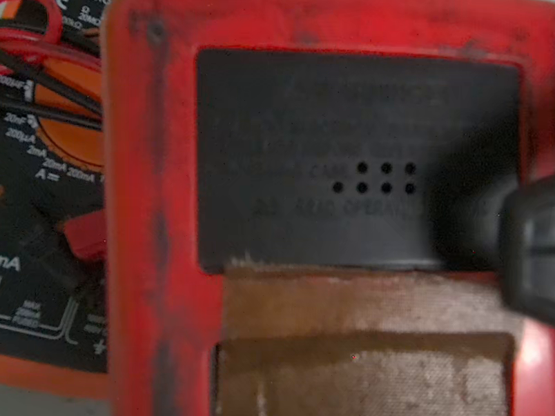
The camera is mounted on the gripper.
camera to the spot at pixel 295,87 distance pls
Report lengths in cm. A rough figure will do. Write numbers in words. Seven centimetres
For this image, determine the depth of the spot at pixel 226,105. Report lengths in cm. A rough figure will do. Write numbers in words. Seven centimetres
In this picture, how far from the camera is the spot at pixel 424,2, in cm? A rough figure will do. Write numbers in words. Seven centimetres
